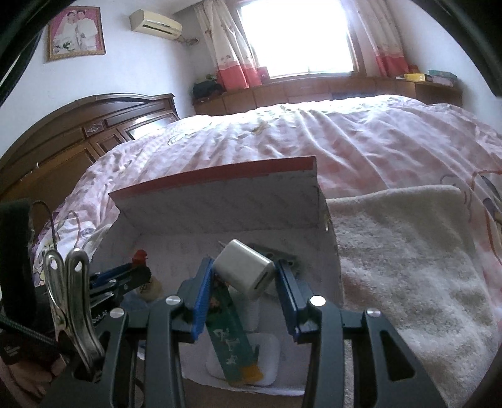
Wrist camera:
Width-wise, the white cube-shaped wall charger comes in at 3.4 cm.
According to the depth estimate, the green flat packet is 9.9 cm from the camera.
